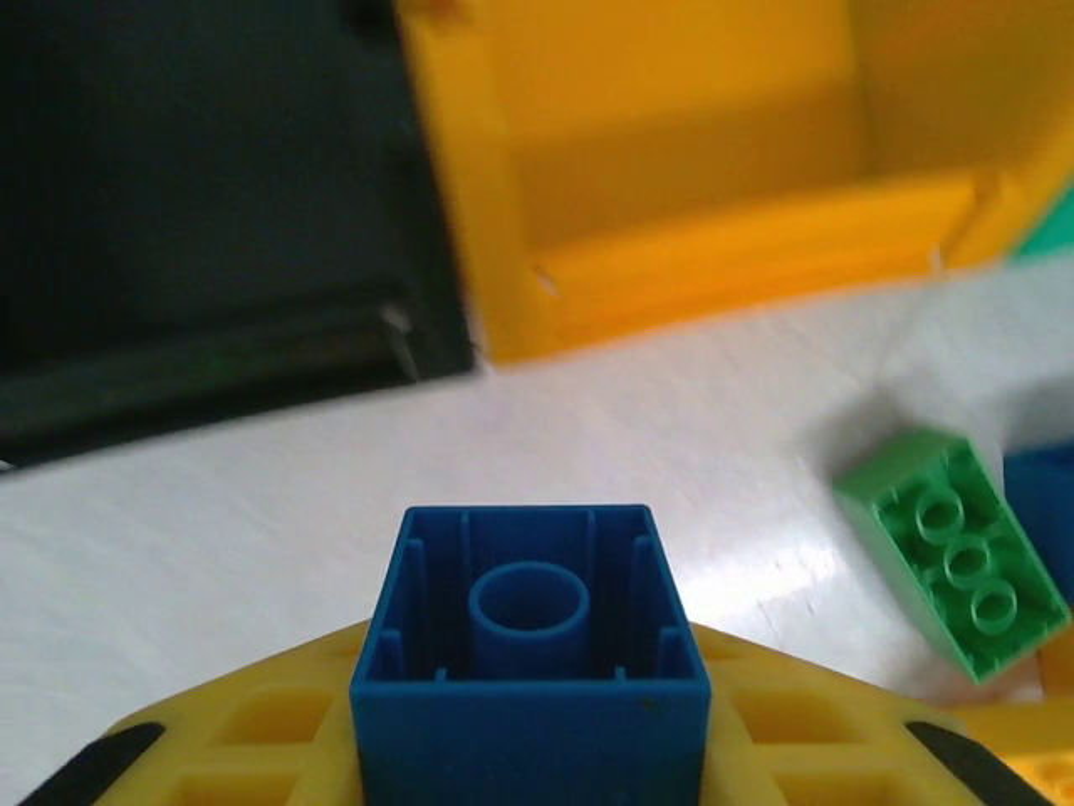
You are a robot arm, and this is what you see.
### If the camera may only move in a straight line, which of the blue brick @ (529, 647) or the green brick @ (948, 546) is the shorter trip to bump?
the blue brick

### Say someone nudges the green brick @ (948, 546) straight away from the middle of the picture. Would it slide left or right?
right

